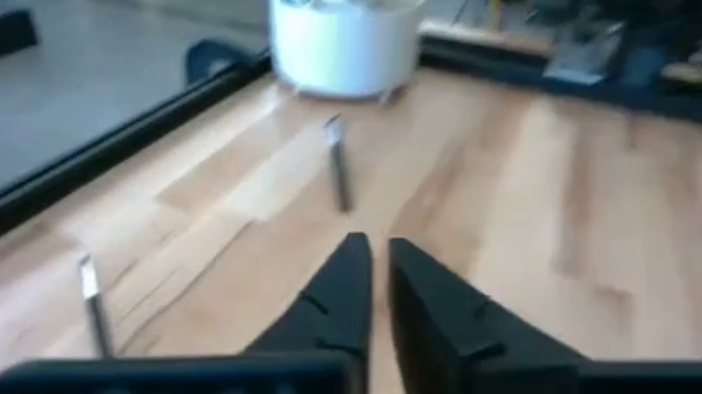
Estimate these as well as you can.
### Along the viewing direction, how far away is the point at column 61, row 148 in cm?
192.9

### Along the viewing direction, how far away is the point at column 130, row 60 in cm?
267.7

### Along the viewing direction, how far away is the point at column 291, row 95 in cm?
48.9

